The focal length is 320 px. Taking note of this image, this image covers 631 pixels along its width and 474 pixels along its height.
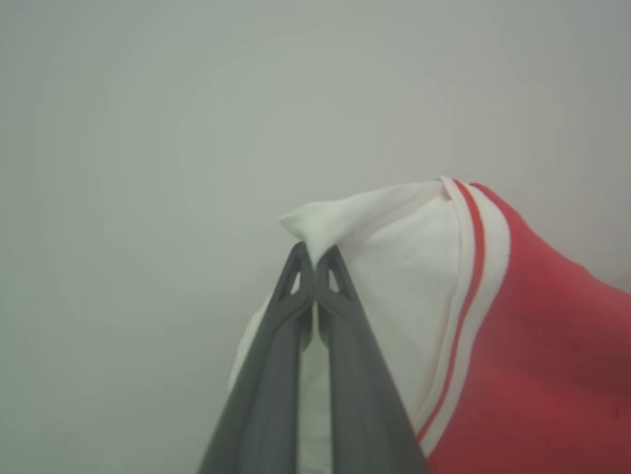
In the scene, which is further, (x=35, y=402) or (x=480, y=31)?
(x=35, y=402)

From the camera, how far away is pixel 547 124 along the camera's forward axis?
0.632 feet

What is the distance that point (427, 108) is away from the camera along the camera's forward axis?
190mm

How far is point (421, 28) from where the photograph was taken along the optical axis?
0.579 feet

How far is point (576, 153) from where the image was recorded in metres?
0.198

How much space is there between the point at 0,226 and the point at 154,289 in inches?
4.88

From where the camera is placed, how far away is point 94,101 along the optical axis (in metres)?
0.202

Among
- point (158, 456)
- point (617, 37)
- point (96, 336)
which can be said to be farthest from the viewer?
point (158, 456)

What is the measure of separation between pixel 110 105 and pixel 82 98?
0.019 m

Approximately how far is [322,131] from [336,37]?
53 millimetres

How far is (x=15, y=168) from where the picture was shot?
21.9cm

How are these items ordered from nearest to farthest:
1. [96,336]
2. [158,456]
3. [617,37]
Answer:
[617,37] → [96,336] → [158,456]

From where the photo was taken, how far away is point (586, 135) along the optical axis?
7.68 inches

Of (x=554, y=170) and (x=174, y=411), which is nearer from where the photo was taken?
(x=554, y=170)

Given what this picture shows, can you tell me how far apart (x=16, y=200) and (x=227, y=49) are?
18.5cm

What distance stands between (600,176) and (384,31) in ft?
0.564

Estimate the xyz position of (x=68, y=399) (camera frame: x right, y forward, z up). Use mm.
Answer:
(-196, 258, -129)

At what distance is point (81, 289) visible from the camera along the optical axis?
245 mm

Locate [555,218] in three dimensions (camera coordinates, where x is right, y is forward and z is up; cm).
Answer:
(16.4, 21.1, 1.2)

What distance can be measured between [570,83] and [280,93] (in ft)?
0.591

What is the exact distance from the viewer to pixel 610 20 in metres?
0.174

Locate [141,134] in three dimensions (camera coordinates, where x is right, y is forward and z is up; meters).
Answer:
(-0.112, 0.208, 0.066)

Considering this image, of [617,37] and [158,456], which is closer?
[617,37]
